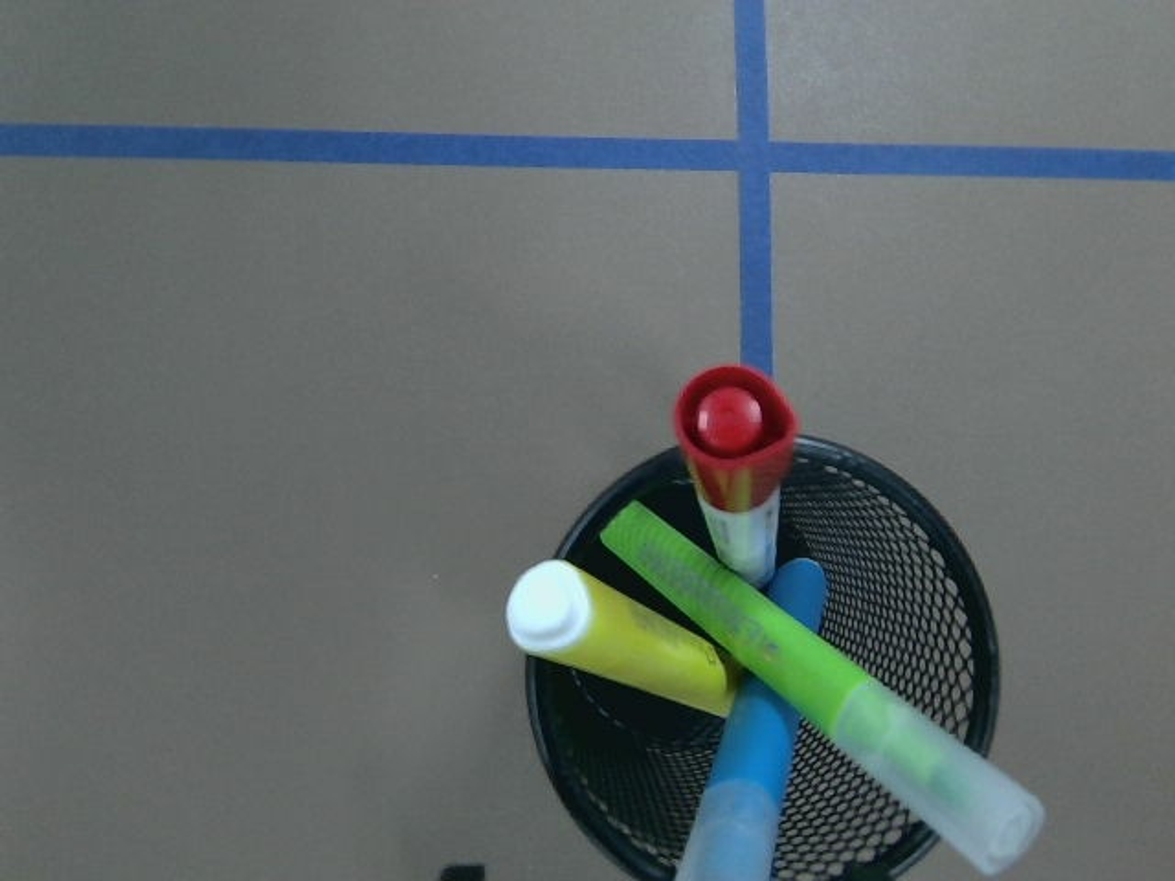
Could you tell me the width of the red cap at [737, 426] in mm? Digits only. 16
